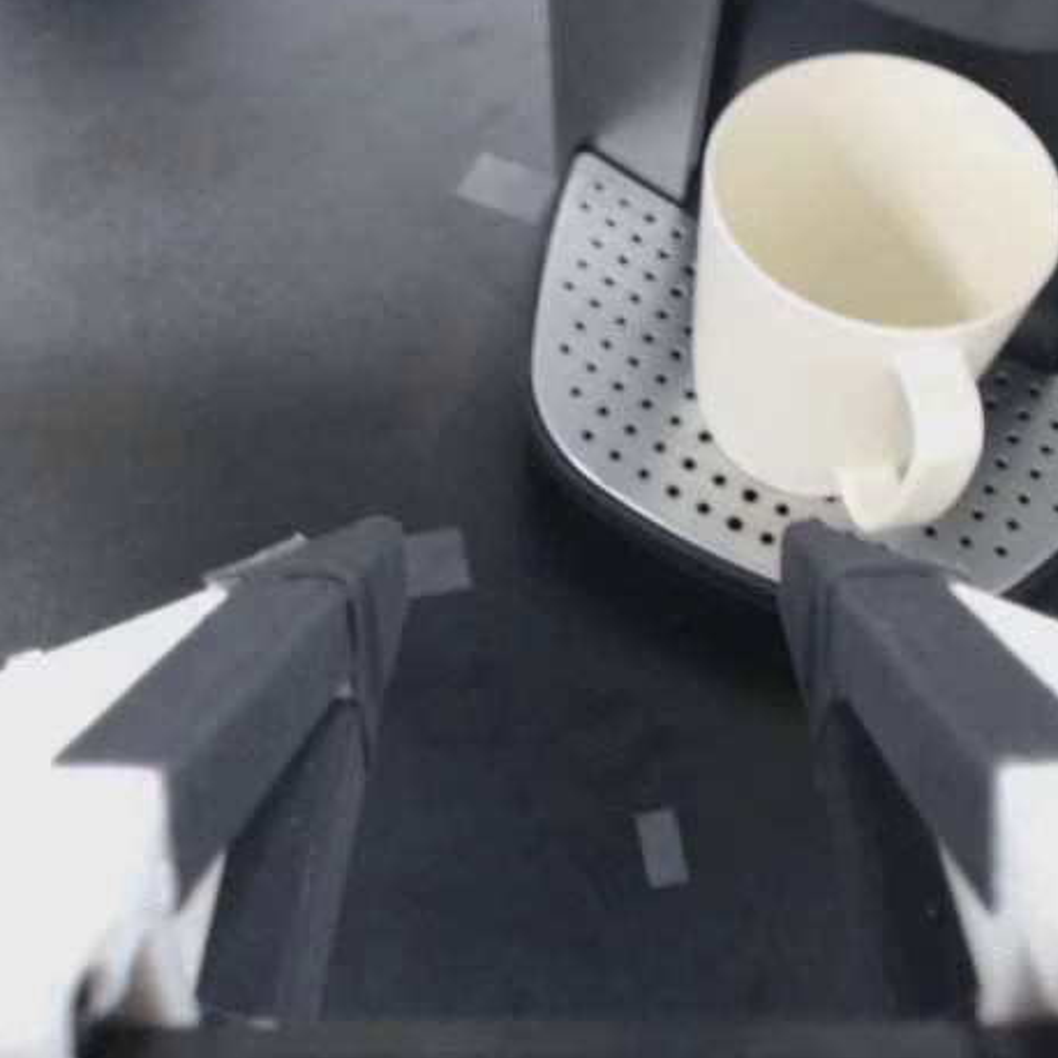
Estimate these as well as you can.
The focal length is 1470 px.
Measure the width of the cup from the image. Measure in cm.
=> About 7.2 cm across.
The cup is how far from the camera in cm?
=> Depth: 39.0 cm.
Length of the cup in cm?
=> I'd put the cup at 10.8 cm.
